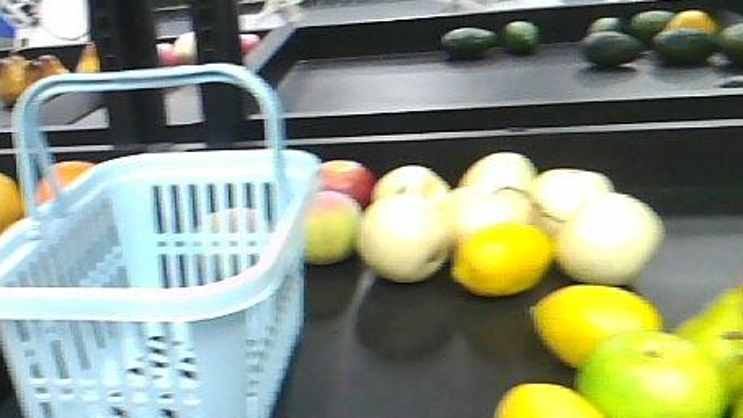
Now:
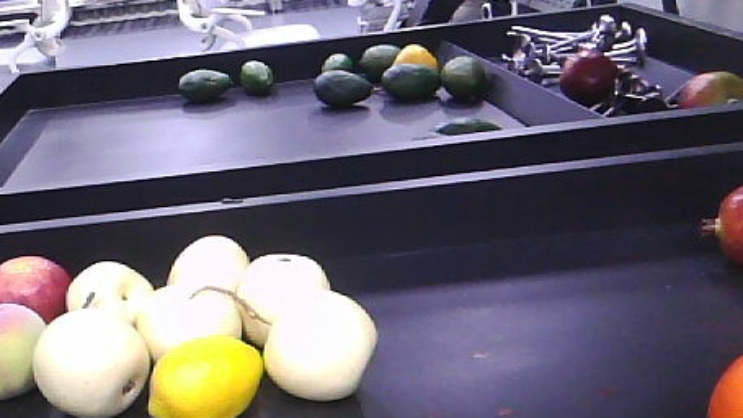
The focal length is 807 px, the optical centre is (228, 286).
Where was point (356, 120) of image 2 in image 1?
[624, 79]
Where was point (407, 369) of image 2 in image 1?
[681, 272]
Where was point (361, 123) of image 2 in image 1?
[629, 81]
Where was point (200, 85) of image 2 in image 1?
[464, 42]
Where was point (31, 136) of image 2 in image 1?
[307, 80]
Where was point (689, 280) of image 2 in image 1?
out of view
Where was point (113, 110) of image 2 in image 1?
[378, 62]
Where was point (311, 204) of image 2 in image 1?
[592, 136]
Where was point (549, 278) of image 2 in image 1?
out of view
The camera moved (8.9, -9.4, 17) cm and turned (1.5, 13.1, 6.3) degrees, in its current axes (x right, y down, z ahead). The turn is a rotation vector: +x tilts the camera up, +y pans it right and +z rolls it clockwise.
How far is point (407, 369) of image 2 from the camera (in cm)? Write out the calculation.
Same point in image 1: (681, 272)
Lens distortion: small
With the camera's turn undone = (681, 272) rotated by (-1.5, -13.1, -6.3) degrees = (460, 258)
Parallax in y = 258 - 369 = -111 px
Pixels from centre = 258 - 286 = -28 px
Depth = (focal length × move down - pixels from centre × move ahead) / parallax = (807 × (-9.4) - (-28) × 17) / (-111) = (-7585.8 - (-476)) / (-111) = -7109.8 / (-111) = 64.1 cm
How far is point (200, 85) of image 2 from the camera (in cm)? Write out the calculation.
Same point in image 1: (464, 42)
Lens distortion: small
With the camera's turn undone = (464, 42) rotated by (-1.5, -13.1, -6.3) degrees = (247, 60)
Parallax in x = 247 - 200 = 47 px
Pixels from centre = 247 - 228 = 19 px
Depth = (focal length × move right - pixels from centre × move ahead) / parallax = (807 × 8.9 - 19 × 17) / 47 = (7182.3 - 323) / 47 = 6859.3 / 47 = 145.9 cm
